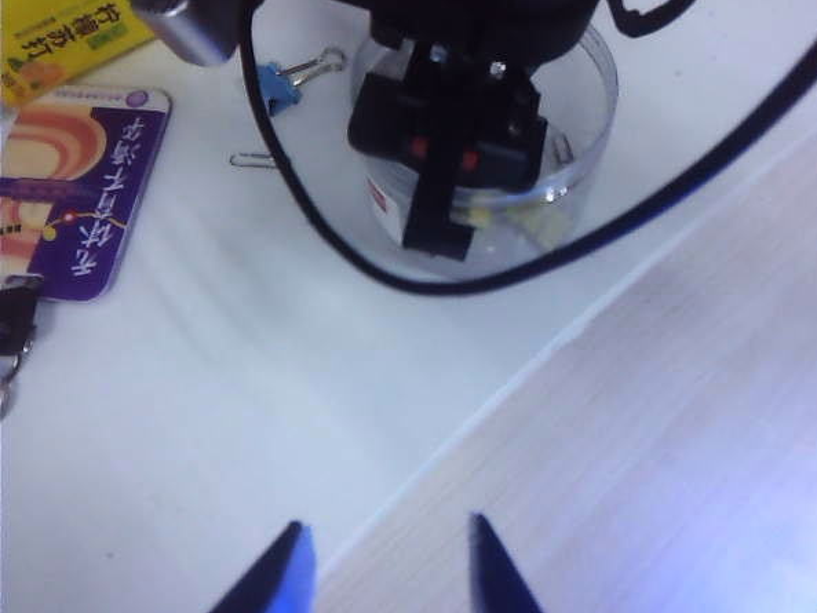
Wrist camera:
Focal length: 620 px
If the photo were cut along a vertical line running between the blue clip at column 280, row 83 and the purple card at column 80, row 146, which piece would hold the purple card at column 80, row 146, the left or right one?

left

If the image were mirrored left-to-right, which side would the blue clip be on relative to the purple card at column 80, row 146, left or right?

left

